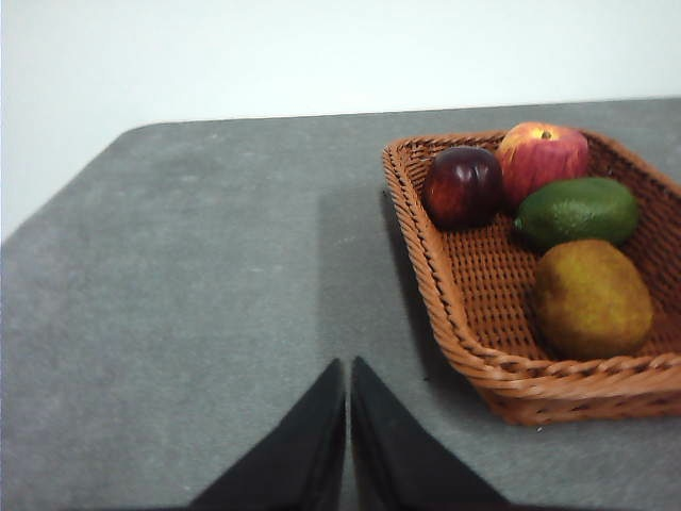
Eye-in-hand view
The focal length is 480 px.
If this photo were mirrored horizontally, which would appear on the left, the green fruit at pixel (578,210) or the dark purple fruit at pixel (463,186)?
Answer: the green fruit
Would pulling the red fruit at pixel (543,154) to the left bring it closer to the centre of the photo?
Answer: yes
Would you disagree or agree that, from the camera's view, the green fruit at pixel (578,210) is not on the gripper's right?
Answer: disagree
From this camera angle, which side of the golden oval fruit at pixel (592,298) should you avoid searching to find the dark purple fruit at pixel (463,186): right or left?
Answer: right
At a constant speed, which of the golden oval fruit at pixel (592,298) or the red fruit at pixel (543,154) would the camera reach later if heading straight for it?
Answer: the red fruit
